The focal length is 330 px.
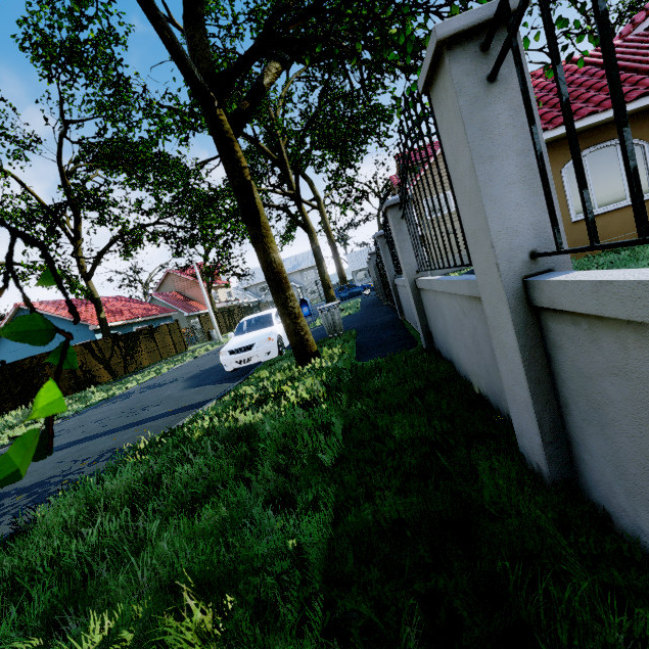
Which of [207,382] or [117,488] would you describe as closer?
[117,488]

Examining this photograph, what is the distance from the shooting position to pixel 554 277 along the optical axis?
151 cm

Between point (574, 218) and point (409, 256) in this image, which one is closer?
point (409, 256)

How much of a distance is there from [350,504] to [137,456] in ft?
10.9

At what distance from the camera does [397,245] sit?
5473 millimetres

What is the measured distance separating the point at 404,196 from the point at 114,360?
801 inches

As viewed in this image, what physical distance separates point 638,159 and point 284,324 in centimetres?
961

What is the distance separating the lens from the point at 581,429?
1618mm

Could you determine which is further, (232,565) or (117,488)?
(117,488)

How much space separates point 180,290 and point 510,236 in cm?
4473

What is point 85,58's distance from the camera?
44.7 ft

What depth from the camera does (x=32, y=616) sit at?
1919 mm

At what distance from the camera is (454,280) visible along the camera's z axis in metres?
3.03

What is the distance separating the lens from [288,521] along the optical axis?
207cm

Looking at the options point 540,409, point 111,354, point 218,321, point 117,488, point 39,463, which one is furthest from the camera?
point 218,321

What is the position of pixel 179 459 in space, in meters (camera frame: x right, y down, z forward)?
(-1.73, 1.61, 3.88)

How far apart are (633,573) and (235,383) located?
7.25m

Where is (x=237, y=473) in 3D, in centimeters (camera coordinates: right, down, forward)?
(-81, 140, 306)

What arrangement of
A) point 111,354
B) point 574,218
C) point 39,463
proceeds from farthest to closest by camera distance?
point 111,354 → point 574,218 → point 39,463

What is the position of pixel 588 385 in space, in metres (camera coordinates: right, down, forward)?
(1.17, 0.27, 1.45)

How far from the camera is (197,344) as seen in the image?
29.5 metres

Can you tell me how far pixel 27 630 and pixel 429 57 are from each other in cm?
391

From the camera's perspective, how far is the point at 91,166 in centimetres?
1988
